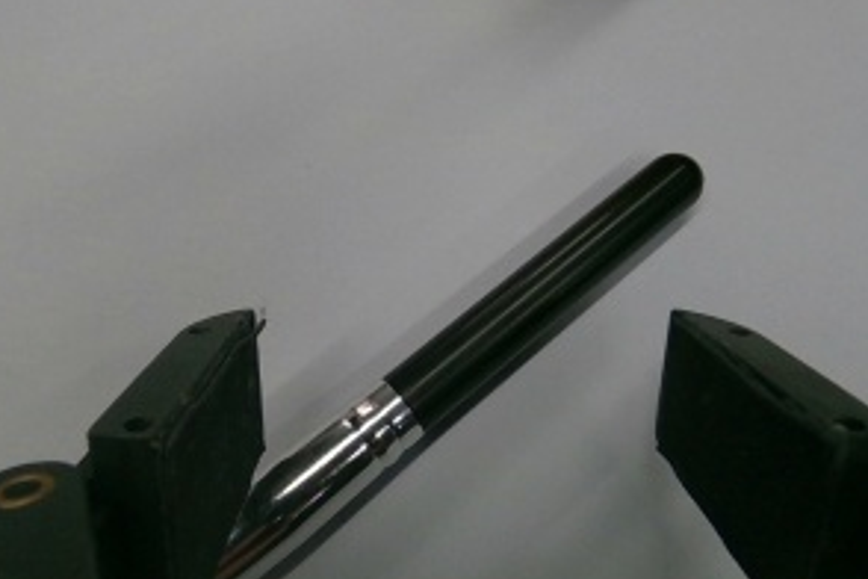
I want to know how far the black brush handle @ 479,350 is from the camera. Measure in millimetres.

110 mm

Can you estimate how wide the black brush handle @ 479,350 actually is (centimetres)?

1.3 cm

